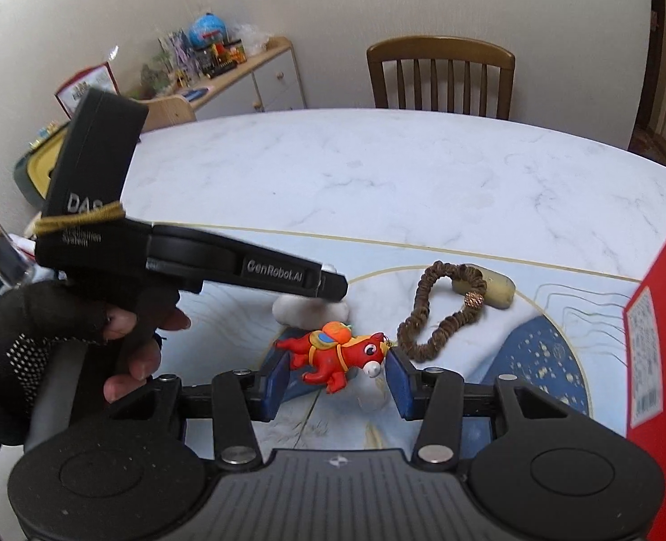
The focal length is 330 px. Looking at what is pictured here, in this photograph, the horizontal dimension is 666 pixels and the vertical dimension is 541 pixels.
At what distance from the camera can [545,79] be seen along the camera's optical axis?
0.833 meters

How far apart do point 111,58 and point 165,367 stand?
874 millimetres

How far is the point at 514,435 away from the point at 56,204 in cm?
16.1

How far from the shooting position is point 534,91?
0.883 metres

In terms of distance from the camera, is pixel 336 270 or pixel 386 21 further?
pixel 386 21

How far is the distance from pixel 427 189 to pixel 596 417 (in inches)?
10.98

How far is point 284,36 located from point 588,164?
110.0 cm

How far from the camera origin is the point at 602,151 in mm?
361

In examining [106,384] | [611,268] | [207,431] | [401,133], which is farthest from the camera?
[401,133]

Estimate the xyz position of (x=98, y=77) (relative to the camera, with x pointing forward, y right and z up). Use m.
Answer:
(0.506, -0.511, 0.420)

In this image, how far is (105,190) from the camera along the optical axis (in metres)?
0.113

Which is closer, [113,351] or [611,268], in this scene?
[113,351]

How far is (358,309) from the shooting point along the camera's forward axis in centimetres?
26.4

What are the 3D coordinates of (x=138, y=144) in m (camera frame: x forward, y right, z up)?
(0.656, -0.457, 0.296)

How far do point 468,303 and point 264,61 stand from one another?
994 mm

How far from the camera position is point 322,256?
30.9 centimetres

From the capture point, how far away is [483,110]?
91.1 cm

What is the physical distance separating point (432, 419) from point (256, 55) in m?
1.193

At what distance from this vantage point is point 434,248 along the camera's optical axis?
0.293 metres

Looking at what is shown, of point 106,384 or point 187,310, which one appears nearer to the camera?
point 106,384

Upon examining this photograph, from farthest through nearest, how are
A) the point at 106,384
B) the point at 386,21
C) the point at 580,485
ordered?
the point at 386,21, the point at 106,384, the point at 580,485

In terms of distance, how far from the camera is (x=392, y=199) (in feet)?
1.139

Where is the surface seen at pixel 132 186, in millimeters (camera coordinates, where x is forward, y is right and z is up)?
(509, -357, 151)
